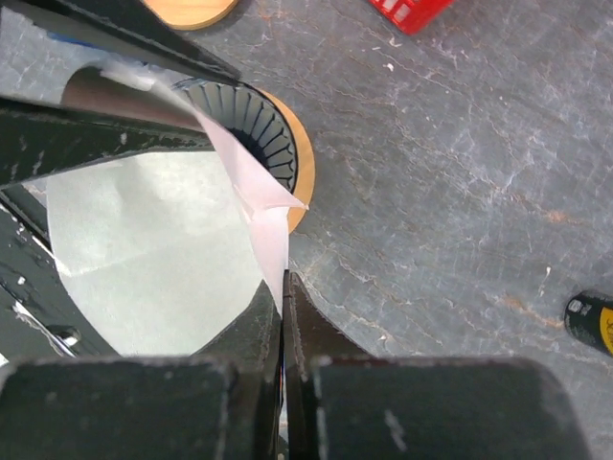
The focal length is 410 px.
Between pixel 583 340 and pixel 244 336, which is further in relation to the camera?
pixel 583 340

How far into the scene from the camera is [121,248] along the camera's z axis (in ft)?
0.51

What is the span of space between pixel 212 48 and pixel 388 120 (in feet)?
0.63

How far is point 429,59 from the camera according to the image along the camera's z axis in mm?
422

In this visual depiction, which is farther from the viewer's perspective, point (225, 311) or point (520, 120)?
point (520, 120)

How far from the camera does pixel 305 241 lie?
1.401 ft

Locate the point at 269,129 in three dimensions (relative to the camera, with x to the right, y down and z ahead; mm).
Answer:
(-22, -60, 246)

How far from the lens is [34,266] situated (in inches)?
16.27

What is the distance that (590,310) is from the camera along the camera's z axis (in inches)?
15.88

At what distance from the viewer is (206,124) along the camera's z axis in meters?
0.14

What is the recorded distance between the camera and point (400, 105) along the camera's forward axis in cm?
42.4

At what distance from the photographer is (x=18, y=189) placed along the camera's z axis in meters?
0.41

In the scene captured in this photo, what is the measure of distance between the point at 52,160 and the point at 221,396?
90 mm

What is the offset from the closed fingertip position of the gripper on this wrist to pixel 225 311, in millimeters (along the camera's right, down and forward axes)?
(-23, 15, 13)

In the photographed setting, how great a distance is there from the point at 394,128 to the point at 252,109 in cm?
22.1

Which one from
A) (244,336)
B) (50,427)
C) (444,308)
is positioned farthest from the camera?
(444,308)

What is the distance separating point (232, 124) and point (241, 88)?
0.04 meters

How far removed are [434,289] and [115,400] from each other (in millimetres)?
434

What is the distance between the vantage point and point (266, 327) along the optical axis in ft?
0.30

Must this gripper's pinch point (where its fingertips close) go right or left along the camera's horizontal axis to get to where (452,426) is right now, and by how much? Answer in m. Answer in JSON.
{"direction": "right", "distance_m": 0.020}

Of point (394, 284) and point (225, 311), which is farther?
point (394, 284)

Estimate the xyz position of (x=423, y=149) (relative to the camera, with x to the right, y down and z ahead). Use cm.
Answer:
(11.9, -8.2, 42.7)

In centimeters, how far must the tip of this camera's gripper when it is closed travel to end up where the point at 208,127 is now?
6.0

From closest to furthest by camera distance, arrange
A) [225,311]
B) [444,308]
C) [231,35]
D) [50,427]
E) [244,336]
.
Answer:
[50,427], [244,336], [225,311], [231,35], [444,308]

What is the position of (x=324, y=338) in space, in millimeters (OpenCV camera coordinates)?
(4, 23, 86)

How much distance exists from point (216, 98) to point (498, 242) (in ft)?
1.09

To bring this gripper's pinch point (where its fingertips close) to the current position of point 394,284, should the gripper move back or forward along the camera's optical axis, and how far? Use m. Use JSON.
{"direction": "forward", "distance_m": 0.285}
